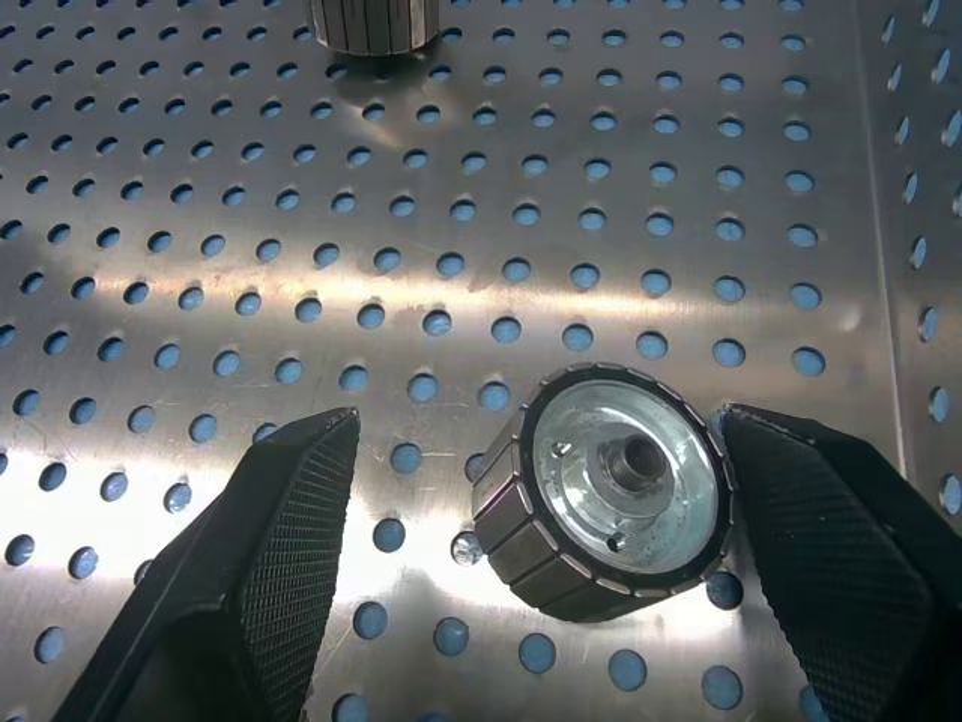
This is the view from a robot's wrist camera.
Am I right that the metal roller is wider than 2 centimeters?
yes
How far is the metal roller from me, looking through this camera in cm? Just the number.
9.2
